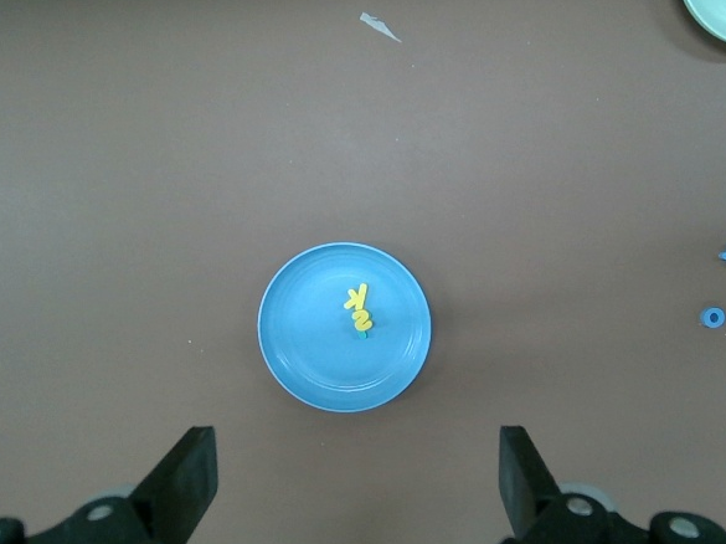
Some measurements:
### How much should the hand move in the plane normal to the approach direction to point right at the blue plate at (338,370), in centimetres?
left by 5.2, down by 11.0

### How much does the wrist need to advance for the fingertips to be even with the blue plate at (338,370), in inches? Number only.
15.6

